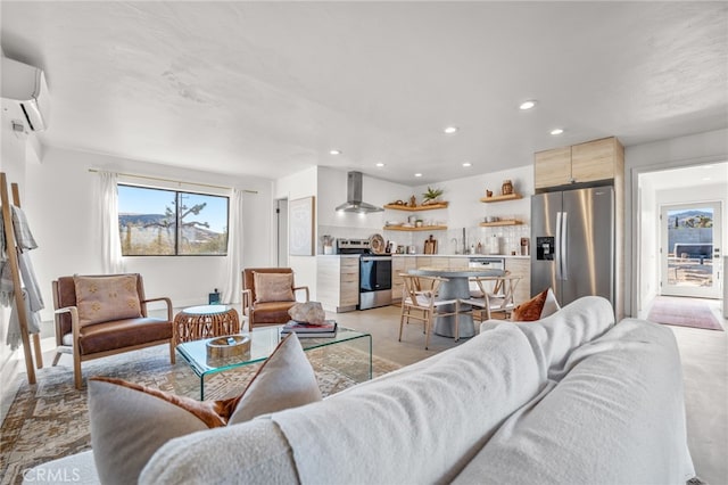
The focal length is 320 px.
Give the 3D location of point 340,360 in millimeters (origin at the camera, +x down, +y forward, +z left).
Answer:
(1073, 2953, 213)

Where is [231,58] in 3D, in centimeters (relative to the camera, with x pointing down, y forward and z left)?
(-136, 241, 98)

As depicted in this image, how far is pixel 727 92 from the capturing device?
2928 mm

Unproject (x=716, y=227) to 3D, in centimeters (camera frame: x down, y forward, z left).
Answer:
(-32, 670, -728)

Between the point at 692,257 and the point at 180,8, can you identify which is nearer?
the point at 180,8

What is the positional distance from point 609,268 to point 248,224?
232 inches

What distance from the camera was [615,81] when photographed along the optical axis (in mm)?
2719

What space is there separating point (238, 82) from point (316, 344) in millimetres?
2250

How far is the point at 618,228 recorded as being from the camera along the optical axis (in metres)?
4.19

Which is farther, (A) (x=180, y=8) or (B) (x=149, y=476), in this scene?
(A) (x=180, y=8)

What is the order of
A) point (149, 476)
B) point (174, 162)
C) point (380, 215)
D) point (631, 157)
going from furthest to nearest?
1. point (380, 215)
2. point (174, 162)
3. point (631, 157)
4. point (149, 476)

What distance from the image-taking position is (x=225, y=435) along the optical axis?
384 mm

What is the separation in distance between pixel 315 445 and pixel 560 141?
192 inches

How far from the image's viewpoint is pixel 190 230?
19.2ft

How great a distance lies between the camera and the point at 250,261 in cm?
645

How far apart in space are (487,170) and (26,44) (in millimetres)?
5781

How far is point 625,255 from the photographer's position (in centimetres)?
442

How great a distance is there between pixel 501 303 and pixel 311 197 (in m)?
3.56

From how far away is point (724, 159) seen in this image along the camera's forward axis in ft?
12.5

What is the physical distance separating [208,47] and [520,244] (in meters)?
5.24

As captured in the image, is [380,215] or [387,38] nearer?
[387,38]

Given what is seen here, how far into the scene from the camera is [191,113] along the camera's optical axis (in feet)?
11.0

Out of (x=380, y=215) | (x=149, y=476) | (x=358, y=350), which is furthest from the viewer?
(x=380, y=215)
